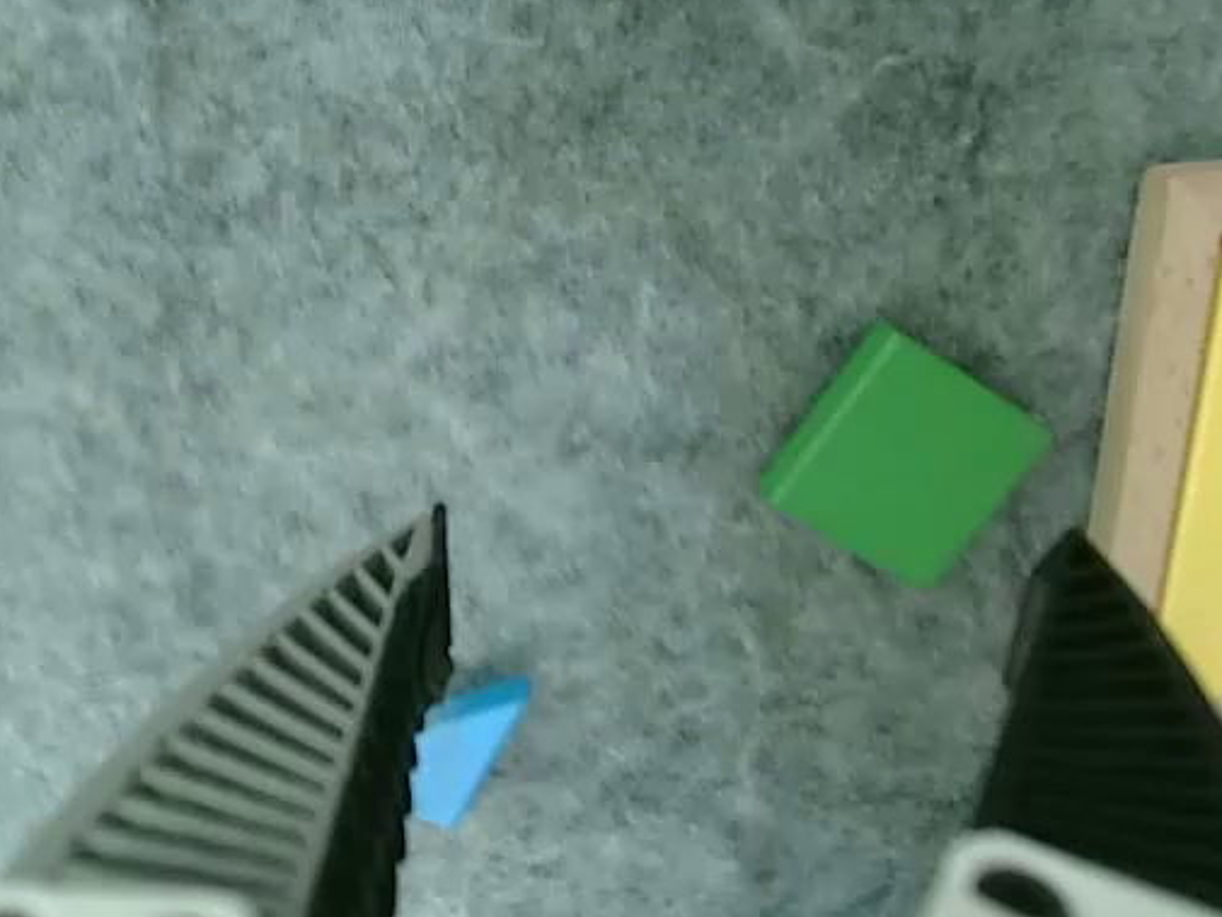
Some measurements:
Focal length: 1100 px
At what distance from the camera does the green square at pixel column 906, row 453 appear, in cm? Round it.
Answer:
17 cm.
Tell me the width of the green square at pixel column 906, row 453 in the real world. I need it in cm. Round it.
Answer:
3 cm.
